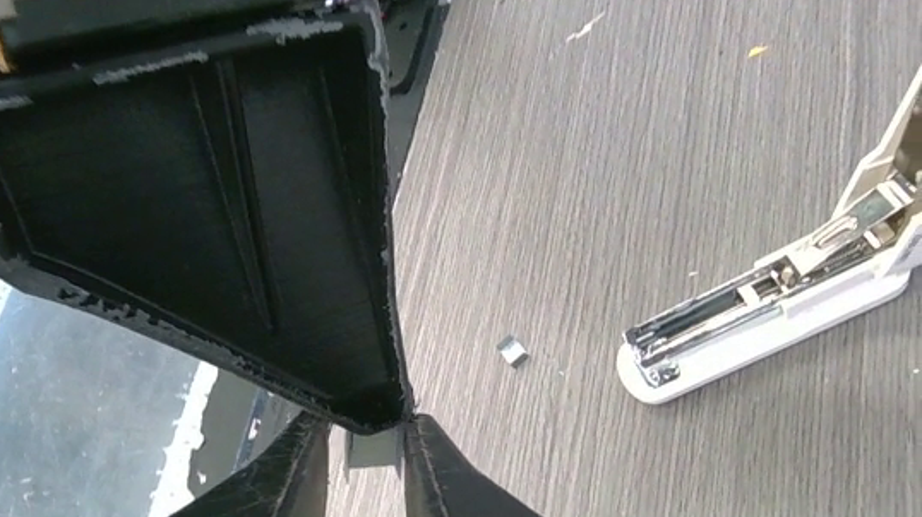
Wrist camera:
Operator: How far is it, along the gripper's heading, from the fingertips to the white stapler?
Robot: The white stapler is 0.084 m ahead.
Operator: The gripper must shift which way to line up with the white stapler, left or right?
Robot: That's right.
